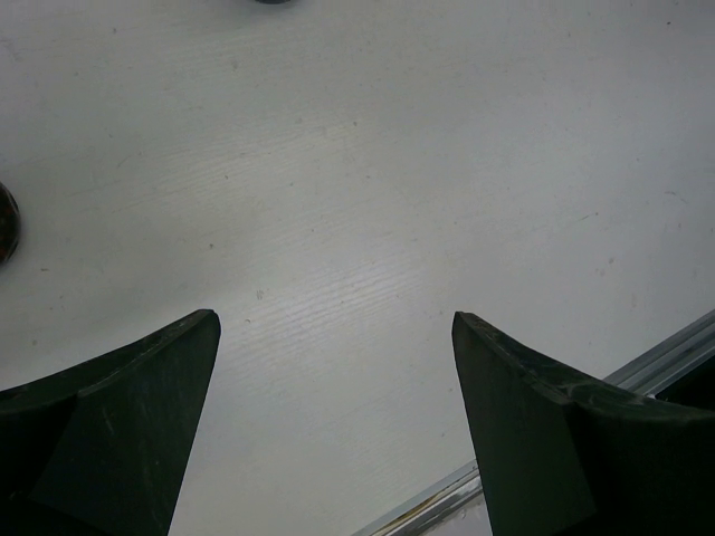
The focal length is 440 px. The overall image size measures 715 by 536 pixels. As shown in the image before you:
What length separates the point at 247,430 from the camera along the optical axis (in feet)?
0.992

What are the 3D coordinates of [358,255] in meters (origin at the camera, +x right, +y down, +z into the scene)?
(0.007, -0.013, 0.322)

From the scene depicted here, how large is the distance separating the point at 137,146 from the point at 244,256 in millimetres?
92

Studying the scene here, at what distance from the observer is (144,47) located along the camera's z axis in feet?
0.863

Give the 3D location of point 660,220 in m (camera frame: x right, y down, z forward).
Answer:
(0.311, -0.052, 0.432)

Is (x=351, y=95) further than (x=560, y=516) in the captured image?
Yes

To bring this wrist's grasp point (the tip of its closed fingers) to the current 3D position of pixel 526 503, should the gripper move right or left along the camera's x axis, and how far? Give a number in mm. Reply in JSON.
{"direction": "right", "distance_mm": 42}

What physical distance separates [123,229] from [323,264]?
130 mm

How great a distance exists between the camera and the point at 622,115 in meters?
0.404

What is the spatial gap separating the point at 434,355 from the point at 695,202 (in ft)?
1.104

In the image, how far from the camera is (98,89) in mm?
256

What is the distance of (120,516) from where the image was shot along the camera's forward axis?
88 millimetres

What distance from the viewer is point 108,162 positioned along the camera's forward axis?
0.856 ft

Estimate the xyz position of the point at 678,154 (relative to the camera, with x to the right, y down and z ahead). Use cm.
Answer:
(33.0, -11.8, 43.5)

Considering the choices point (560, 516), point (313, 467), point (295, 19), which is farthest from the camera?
point (313, 467)

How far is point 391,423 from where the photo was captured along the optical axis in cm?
34.2

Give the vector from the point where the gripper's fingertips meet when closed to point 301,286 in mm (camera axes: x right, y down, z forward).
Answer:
(-28, -7, 159)

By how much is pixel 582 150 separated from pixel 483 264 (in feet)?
0.478

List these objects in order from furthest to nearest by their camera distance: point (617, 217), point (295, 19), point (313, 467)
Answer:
point (617, 217) → point (313, 467) → point (295, 19)

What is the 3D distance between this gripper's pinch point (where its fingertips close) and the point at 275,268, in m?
0.159

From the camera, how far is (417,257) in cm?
33.9

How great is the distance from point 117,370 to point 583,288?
40.9cm

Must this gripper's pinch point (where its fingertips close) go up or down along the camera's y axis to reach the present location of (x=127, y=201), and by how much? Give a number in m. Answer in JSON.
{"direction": "up", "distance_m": 0.060}

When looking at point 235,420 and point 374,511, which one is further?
point 374,511

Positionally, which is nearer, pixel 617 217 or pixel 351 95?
pixel 351 95

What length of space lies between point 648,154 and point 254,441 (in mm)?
440

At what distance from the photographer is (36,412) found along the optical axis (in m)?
0.064
